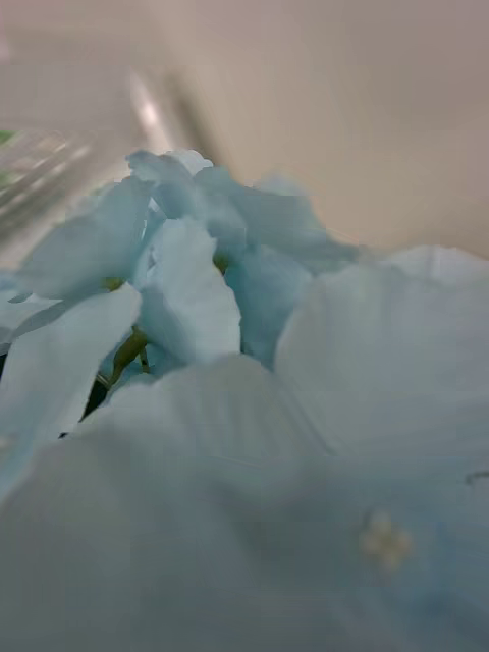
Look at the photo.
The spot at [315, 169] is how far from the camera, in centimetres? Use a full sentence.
The camera sees the spot at [315, 169] at a depth of 27.0 centimetres.

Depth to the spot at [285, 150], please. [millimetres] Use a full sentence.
Looking through the camera, the spot at [285, 150] is about 271 millimetres away.

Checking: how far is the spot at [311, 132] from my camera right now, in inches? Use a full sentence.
In this image, the depth of the spot at [311, 132] is roughly 10.3 inches.

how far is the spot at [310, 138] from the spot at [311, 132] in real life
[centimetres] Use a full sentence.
Measured in 3D, the distance from the spot at [311, 132] to the spot at [310, 138] is 0.3 centimetres.

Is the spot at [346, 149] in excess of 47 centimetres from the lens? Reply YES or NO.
NO.

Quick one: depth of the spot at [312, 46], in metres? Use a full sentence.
The distance between the lens and the spot at [312, 46] is 0.243 metres.

